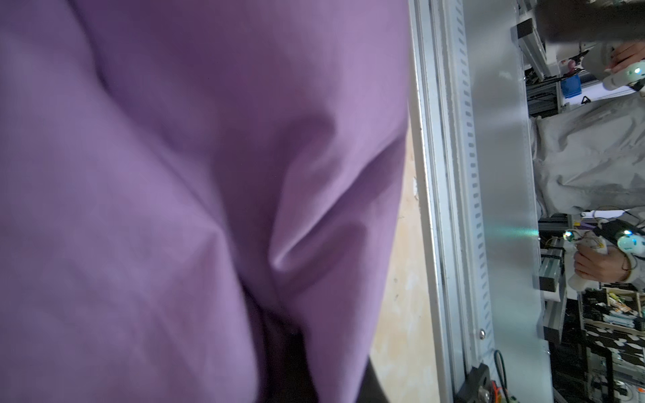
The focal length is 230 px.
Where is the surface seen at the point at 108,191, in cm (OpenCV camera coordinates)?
(-5.2, -0.2, 5.4)

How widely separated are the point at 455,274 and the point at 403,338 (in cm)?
9.2

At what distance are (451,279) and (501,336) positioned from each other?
7.26 inches

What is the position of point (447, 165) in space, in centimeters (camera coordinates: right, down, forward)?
(11.6, -3.0, 21.4)

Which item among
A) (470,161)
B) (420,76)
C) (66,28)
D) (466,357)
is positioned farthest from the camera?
(470,161)

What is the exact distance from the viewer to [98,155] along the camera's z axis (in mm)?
53

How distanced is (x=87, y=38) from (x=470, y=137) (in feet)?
0.989

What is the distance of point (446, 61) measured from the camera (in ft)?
0.725

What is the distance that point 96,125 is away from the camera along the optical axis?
5.3 centimetres

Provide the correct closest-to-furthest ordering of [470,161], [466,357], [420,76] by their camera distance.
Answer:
[420,76] → [466,357] → [470,161]

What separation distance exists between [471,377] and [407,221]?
6.51 inches

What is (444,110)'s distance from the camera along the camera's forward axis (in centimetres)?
21.6

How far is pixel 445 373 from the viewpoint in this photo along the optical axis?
18.6 centimetres

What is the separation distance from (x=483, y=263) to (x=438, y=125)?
16.8 cm

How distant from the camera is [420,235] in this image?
0.176 metres

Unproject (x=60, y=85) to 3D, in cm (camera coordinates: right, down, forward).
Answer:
(-5.8, -2.3, 4.9)

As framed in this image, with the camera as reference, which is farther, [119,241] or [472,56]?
[472,56]

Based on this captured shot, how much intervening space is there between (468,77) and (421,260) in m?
0.220

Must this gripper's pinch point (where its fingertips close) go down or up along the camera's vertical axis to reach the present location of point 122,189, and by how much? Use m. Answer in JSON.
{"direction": "up", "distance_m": 0.053}

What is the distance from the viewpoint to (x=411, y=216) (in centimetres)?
16.8

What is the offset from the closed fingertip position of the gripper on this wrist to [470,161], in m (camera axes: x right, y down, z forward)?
(0.161, -0.090, 0.157)

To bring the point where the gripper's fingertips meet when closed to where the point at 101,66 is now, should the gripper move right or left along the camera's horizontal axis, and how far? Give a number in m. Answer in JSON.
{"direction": "left", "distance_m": 0.053}

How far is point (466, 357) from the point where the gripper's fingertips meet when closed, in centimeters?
20.4

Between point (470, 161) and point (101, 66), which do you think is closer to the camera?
point (101, 66)

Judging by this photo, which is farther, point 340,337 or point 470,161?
point 470,161

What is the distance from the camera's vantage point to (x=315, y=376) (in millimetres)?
62

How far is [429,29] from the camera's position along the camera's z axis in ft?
0.667
